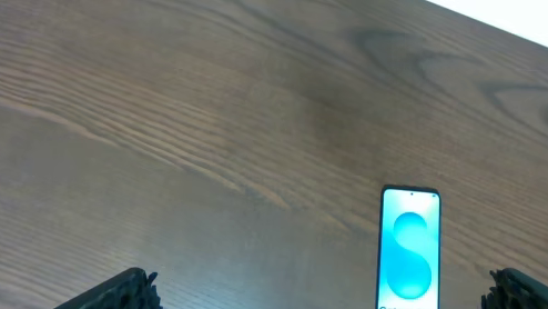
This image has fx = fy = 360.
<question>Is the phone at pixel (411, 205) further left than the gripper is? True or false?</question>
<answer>false</answer>
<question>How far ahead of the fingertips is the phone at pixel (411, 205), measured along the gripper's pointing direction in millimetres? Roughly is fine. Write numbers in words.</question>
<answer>three hundred seven millimetres</answer>
